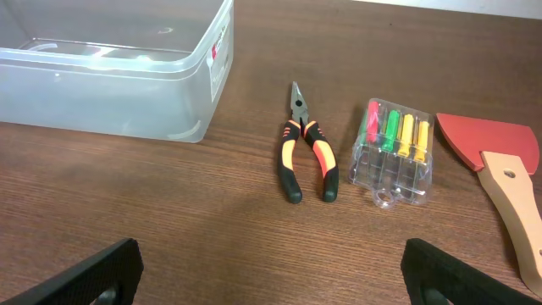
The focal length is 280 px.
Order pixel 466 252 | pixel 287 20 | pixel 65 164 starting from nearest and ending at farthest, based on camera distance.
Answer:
pixel 466 252 → pixel 65 164 → pixel 287 20

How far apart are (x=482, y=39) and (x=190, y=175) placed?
51.4 centimetres

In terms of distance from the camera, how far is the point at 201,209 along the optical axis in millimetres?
236

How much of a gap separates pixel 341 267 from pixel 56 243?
0.223 m

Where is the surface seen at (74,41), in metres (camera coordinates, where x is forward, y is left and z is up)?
(0.390, 0.278, 0.158)

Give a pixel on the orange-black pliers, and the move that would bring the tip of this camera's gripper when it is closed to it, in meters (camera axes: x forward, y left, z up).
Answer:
[324,156], offset (0.164, -0.053, 0.030)

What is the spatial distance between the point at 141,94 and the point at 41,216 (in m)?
0.132

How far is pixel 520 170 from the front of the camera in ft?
0.833

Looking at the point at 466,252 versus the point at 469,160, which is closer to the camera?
the point at 466,252

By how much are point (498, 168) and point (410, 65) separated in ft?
0.639

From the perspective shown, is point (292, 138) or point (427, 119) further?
point (427, 119)

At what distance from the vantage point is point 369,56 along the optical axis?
0.404m

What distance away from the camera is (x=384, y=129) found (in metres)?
0.280

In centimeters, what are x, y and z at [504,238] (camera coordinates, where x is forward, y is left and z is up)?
(22.9, -19.9, -7.3)

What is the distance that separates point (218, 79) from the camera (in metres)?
0.294

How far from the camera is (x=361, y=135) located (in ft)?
0.877

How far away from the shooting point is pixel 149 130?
0.270 meters

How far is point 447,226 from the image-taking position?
9.20 inches
